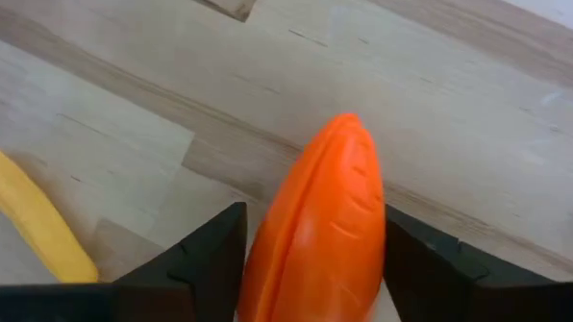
**Question:** Distance of the orange carrot at column 319, row 226 from the lens? [inches]
**Answer:** 3 inches

**Question:** Report the depth value at the spot at pixel column 490, row 27. [inches]
**Answer:** 4 inches

**Question:** whats closer to the camera the spot at pixel column 198, row 242 or the spot at pixel column 484, row 139
**Answer:** The spot at pixel column 198, row 242

**Question:** distance from camera to the spot at pixel column 102, row 219? [inches]
**Answer:** 5 inches

